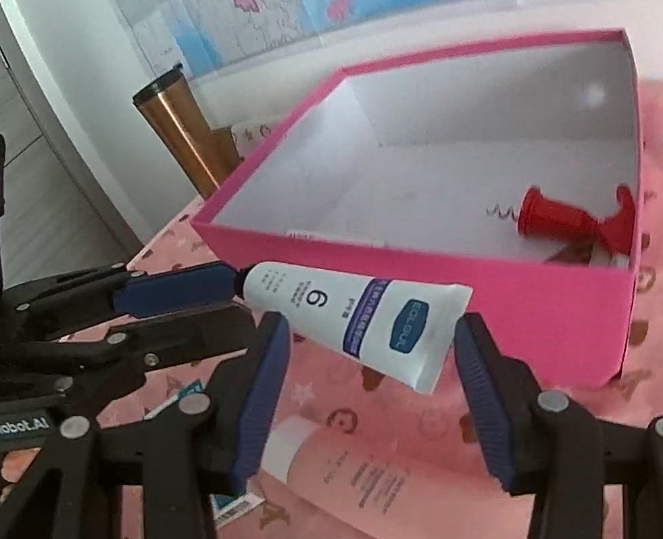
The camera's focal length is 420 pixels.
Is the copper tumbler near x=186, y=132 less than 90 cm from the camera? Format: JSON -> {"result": true}
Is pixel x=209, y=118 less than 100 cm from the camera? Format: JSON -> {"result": true}
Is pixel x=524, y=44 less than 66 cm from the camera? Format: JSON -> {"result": true}
